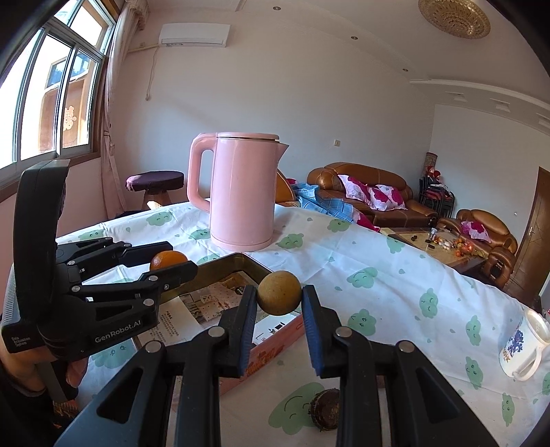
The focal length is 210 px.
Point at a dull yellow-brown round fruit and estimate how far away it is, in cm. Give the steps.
Location: (279, 291)
Endpoints: (257, 293), (301, 293)
Size in pixels = 301 - 257 = 44 px
Real size: about 2.4 cm
Depth = focal length * real size / size in pixels = 210 * 2.4 / 44 = 11.5 cm
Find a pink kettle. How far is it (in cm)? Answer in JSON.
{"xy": [241, 205], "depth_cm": 38.9}
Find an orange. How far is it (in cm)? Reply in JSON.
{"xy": [167, 258], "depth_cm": 16.9}
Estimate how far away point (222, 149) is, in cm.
35.8
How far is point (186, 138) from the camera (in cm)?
204.3
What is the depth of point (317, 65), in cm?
209.7
